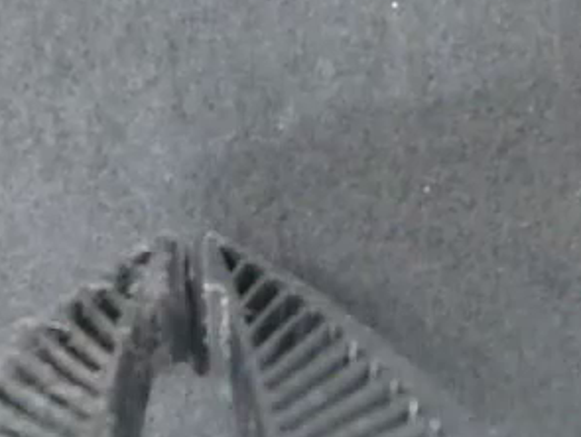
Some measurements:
Seen from the camera, pixel (x=95, y=10) lies further off than pixel (x=44, y=382) by about 3.3 cm.
Along the camera's viewing axis, pixel (x=404, y=117) is 13.3 cm out.
The z-distance from the camera to pixel (x=251, y=211) is 13.4 cm.
